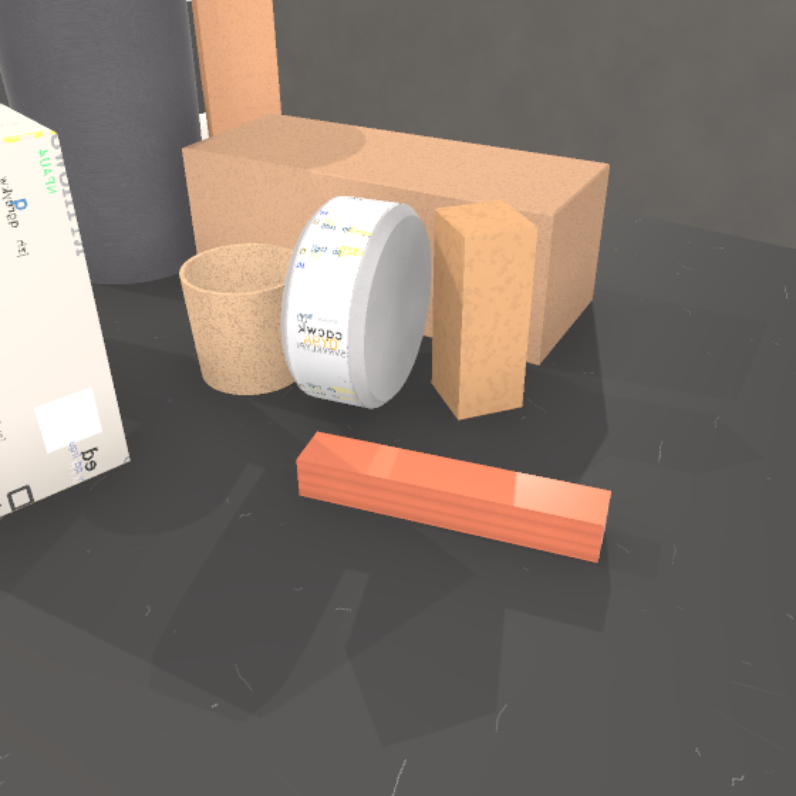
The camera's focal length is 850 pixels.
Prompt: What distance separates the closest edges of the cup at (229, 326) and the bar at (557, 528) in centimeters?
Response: Approx. 5.9 centimetres.

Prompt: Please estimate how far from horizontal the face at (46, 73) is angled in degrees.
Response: Approx. 89°.

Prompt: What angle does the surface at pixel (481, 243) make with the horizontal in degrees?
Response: Approx. 90°.

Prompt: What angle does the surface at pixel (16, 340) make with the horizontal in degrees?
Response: Approx. 90°.

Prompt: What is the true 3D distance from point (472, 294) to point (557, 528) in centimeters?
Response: Approx. 9.7 centimetres.

